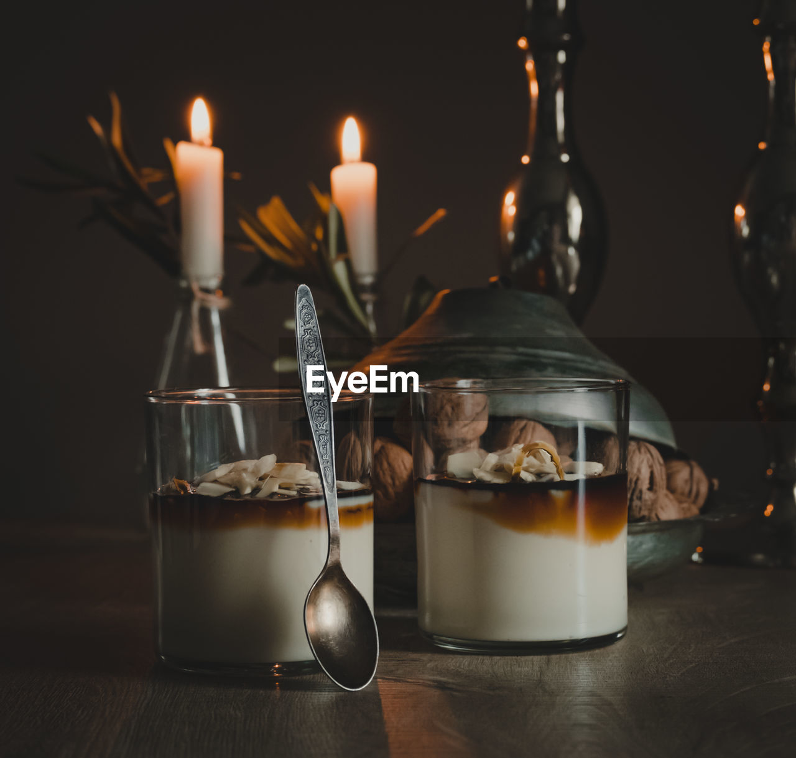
Query: What is the depth value of the walnut at (392,480)? Use a full sentence.
Result: Relative to the camera, the walnut at (392,480) sits at a depth of 585 millimetres.
Query: Please give distance of the glass cup of dessert at (249,524) from the white candle at (201,202). Use a full sentence.
Result: The distance separating the glass cup of dessert at (249,524) and the white candle at (201,202) is roughly 347 millimetres.
Query: From where the camera stands, is the metal spoon at (330,590) or the white candle at (201,202) closer? Use a full sentence.
Result: Of the metal spoon at (330,590) and the white candle at (201,202), the shallower in depth is the metal spoon.
Query: What's the distance from my viewpoint to the surface at (675,117)? Use a full sentence.
Result: Along the camera's viewing axis, the surface at (675,117) is 994 millimetres out.
Query: For the spoon bowl at (341,630) and the surface at (96,9), whose distance to the camera is larger? Use a full sentence.
Result: Comparing the surface at (96,9) and the spoon bowl at (341,630), the more distant object is the surface at (96,9).
Query: From this vantage point, how far off is the glass cup of dessert at (249,524)? Use a full sentence.
Result: From the lens, the glass cup of dessert at (249,524) is about 496 millimetres away.
Query: I want to know how far the surface at (231,581) is from the camera. Use a full sentence.
Result: The camera sees the surface at (231,581) at a depth of 497 millimetres.
